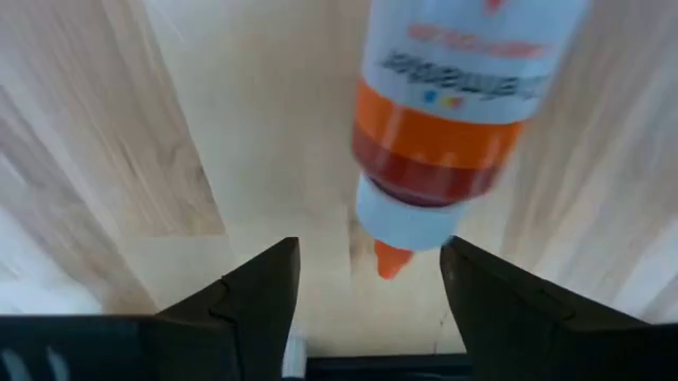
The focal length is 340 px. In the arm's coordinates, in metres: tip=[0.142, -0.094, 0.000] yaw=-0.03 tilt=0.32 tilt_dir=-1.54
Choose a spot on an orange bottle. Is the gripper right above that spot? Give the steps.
Orange bottle: pixel (450, 126)
Where the gripper would land: (369, 221)
Error right in the image ≈ 0.009 m
Error up in the image ≈ 0.053 m
Image right, in the arm's axes = (cos(yaw), sin(yaw)) = (cos(-0.03), sin(-0.03)) = (1.000, -0.030)
Image up, in the arm's axes = (-sin(yaw), cos(yaw)) = (0.030, 1.000)
Move = error right × image right + error up × image up = 0.009 × (1.000, -0.030) + 0.053 × (0.030, 1.000) = (0.011, 0.053) m
New position = tip + move = (0.142, -0.094) + (0.011, 0.053) = (0.153, -0.041) m
Length of the move = √(0.011² + 0.053²) = 0.054 m
Lined up (within 0.02 m)? 0.054 ≥ 0.02, so no
